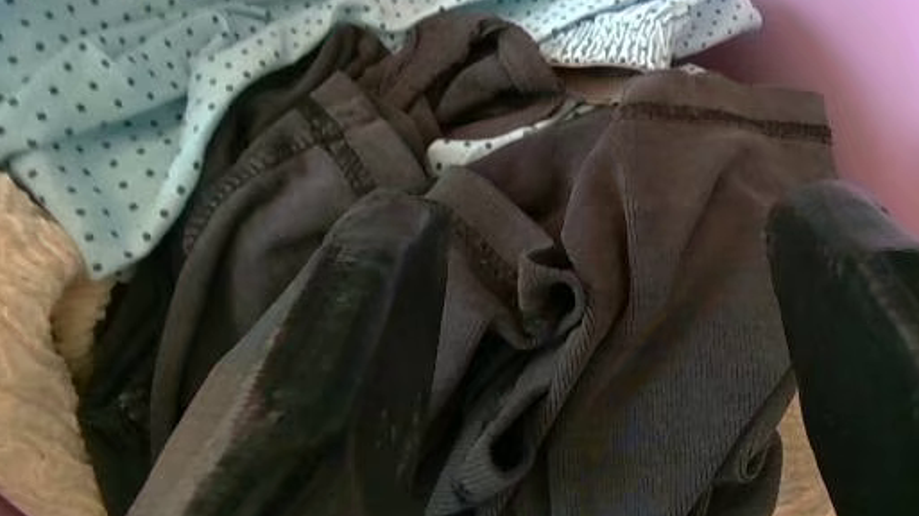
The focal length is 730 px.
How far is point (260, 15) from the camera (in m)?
0.213
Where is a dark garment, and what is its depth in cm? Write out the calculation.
Pixel: (343, 124)
Edges: (80, 401), (487, 18)
Apparent span = √((487 − 80)² + (401 − 18)²) = 559 px
True span ≈ 14.0 cm
Depth = focal length × true span ÷ apparent span = 730 × 14.0 ÷ 559 = 18.3 cm
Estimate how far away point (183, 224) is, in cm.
17.2
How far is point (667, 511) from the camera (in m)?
0.140
